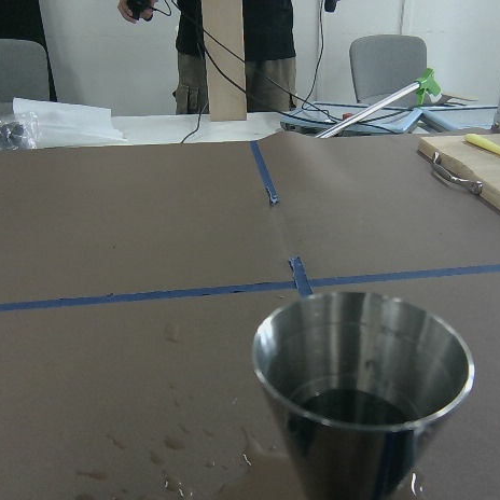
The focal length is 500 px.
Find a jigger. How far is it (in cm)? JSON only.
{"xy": [361, 372], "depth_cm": 17.3}
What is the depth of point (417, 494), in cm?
21.3
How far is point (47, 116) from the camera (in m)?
1.035
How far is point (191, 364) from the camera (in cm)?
28.7
